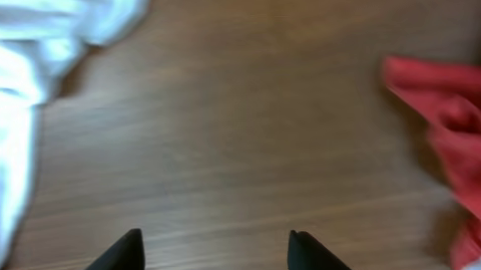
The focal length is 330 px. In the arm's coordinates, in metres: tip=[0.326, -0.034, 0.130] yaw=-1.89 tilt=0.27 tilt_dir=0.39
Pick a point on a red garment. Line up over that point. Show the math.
Red garment: pixel (480, 106)
Where the gripper would land: (259, 131)
Offset right in the picture ≈ 0.134 m
Offset up in the picture ≈ 0.025 m
Picture right, in the arm's axes = (cos(yaw), sin(yaw)) = (cos(-1.89), sin(-1.89)) = (-0.314, -0.949)
Picture up, in the arm's axes = (-sin(yaw), cos(yaw)) = (0.949, -0.314)
Move = offset right × picture right + offset up × picture up = 0.134 × (-0.314, -0.949) + 0.025 × (0.949, -0.314) = (-0.018, -0.135) m
Target = tip + move = (0.326, -0.034) + (-0.018, -0.135) = (0.308, -0.169) m
Length of the move = √((-0.018)² + (-0.135)²) = 0.136 m
Lined up to begin with (within 0.02 m)? 0.136 ≥ 0.02, so no
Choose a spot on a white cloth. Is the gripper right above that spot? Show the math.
White cloth: pixel (5, 23)
Where the gripper would land: (259, 131)
Offset right in the picture ≈ -0.195 m
Offset up in the picture ≈ 0.076 m
Picture right, in the arm's axes = (cos(yaw), sin(yaw)) = (cos(-1.89), sin(-1.89)) = (-0.314, -0.949)
Picture up, in the arm's axes = (-sin(yaw), cos(yaw)) = (0.949, -0.314)
Move = offset right × picture right + offset up × picture up = -0.195 × (-0.314, -0.949) + 0.076 × (0.949, -0.314) = (0.133, 0.161) m
Target = tip + move = (0.326, -0.034) + (0.133, 0.161) = (0.459, 0.127) m
Length of the move = √(0.133² + 0.161²) = 0.209 m
Lined up (within 0.02 m)? 0.209 ≥ 0.02, so no
